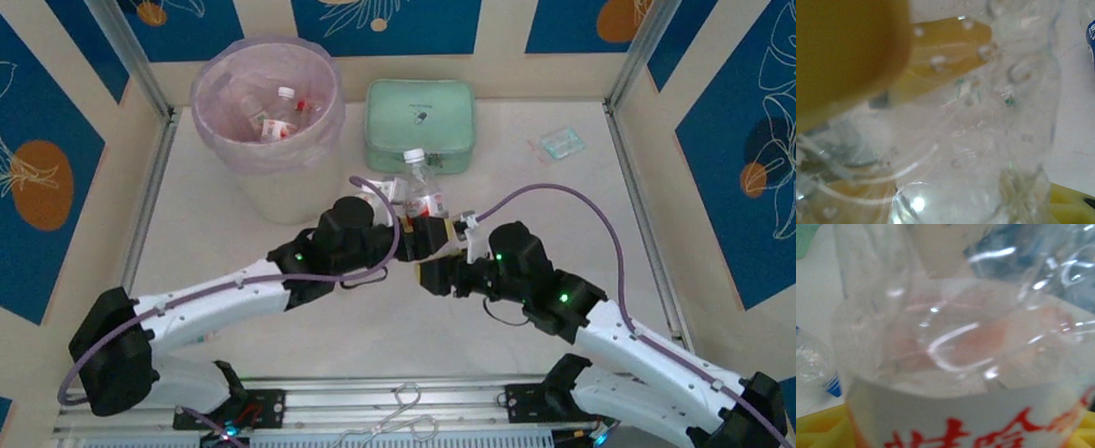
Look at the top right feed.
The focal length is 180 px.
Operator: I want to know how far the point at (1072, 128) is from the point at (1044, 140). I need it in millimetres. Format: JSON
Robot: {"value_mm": 36}
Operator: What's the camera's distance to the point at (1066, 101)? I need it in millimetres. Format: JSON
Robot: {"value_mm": 251}
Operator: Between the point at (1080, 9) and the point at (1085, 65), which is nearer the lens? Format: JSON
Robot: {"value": "point at (1085, 65)"}
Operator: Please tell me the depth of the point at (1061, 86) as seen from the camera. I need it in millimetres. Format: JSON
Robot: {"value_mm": 263}
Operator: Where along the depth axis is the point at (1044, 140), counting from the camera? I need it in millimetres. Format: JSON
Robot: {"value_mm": 247}
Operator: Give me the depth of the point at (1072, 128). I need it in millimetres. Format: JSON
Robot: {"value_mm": 233}
